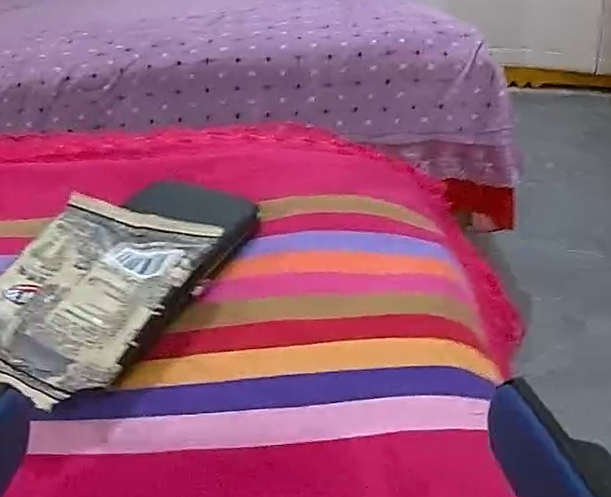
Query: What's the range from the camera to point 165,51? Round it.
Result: Approx. 92 cm
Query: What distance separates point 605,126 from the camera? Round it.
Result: Approx. 202 cm
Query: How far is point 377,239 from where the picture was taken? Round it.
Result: Approx. 33 cm
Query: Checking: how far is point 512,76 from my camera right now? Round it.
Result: Approx. 239 cm
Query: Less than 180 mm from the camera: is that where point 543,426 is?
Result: Yes
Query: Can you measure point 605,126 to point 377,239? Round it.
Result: Approx. 212 cm
